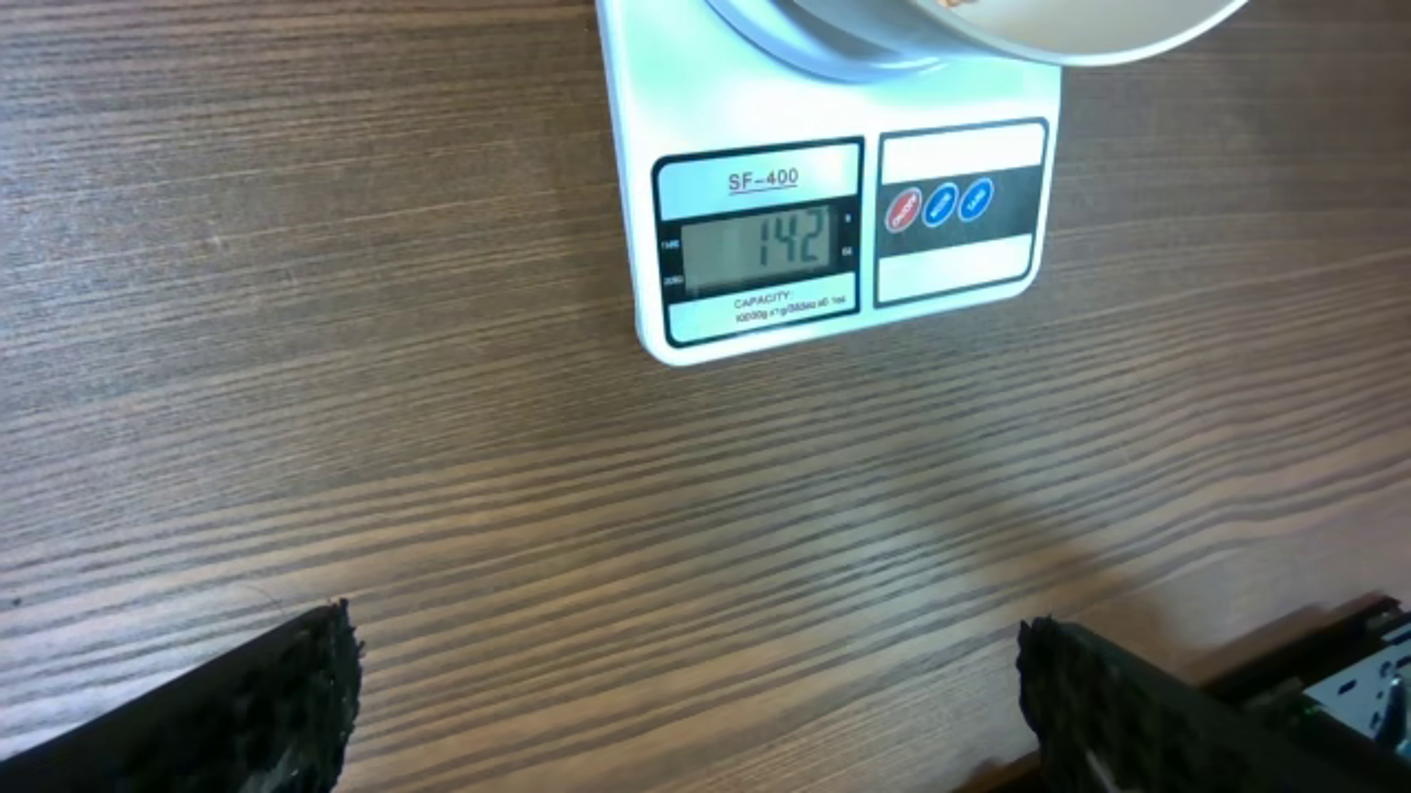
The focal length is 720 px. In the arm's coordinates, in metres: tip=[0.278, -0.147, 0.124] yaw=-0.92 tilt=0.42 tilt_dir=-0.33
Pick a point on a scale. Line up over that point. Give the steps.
Scale: pixel (834, 164)
Going straight down, the gripper lands at: (545, 409)
Error right in the image: about 0.085 m
Error up in the image: about 0.075 m
Image right, in the arm's axes = (cos(yaw), sin(yaw)) = (cos(-0.92), sin(-0.92)) = (0.606, -0.796)
Image up, in the arm's axes = (-sin(yaw), cos(yaw)) = (0.796, 0.606)
Move = error right * image right + error up * image up = 0.085 * (0.606, -0.796) + 0.075 * (0.796, 0.606) = (0.111, -0.022) m
New position = tip + move = (0.278, -0.147) + (0.111, -0.022) = (0.389, -0.169) m
Distance to move = sqrt(0.111^2 + (-0.022)^2) = 0.113 m
Lined up before the move (within 0.02 m)? 0.113 >= 0.02, so no
